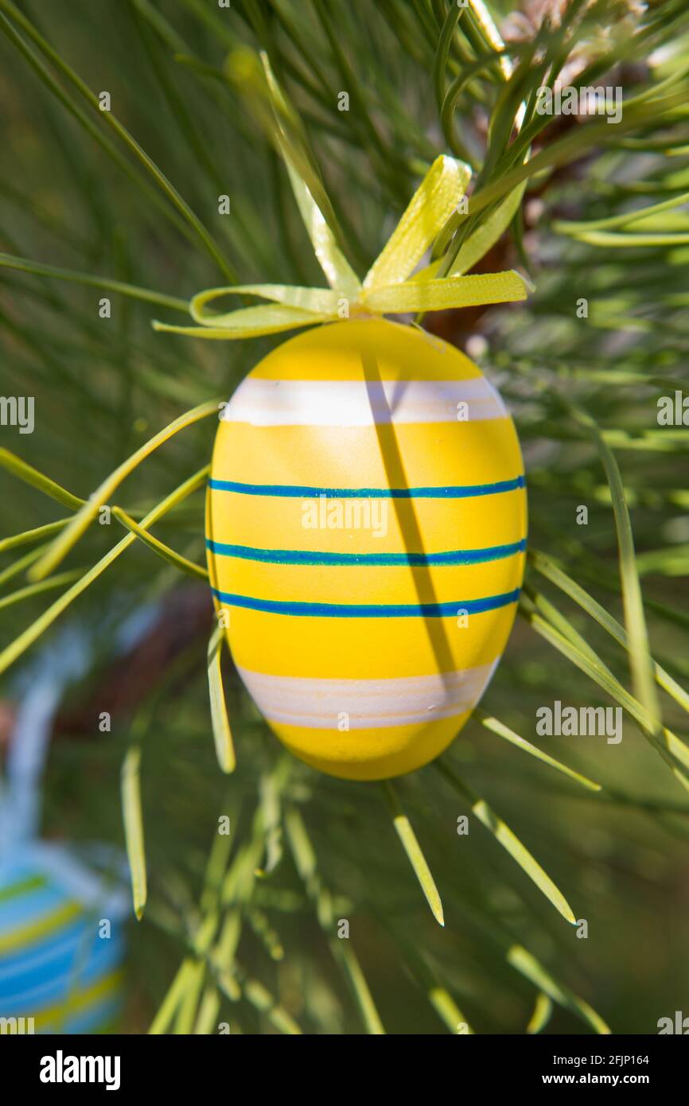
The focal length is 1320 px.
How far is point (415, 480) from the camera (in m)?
0.173
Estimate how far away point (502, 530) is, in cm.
18.0
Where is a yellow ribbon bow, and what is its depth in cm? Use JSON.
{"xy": [382, 274], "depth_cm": 18.1}
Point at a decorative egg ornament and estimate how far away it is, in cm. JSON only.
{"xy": [367, 496], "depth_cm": 17.2}
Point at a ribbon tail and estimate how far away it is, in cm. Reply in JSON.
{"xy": [448, 294], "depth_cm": 16.9}
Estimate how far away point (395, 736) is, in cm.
18.2
